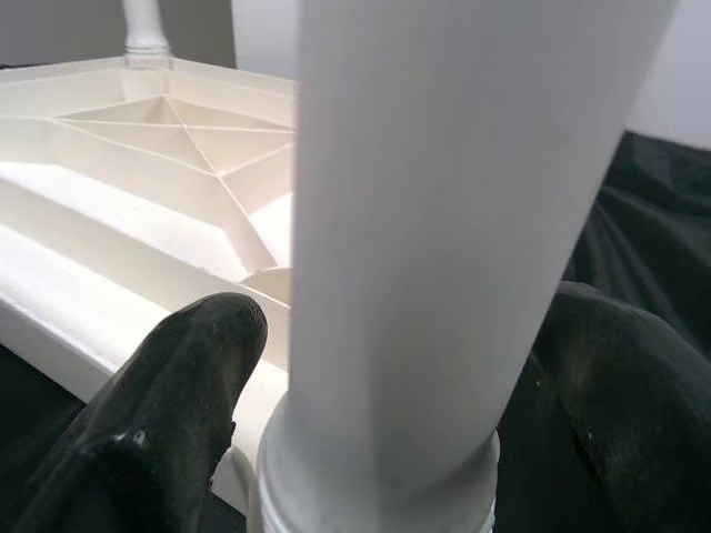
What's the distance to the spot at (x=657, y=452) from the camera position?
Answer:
That's 6.1 centimeters.
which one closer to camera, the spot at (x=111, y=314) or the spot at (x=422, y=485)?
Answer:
The spot at (x=422, y=485) is the nearer one.
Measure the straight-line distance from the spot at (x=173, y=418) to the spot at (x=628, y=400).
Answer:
I'd say 6.5 centimeters.
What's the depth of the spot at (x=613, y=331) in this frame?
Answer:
Somewhere near 7.1 centimeters.
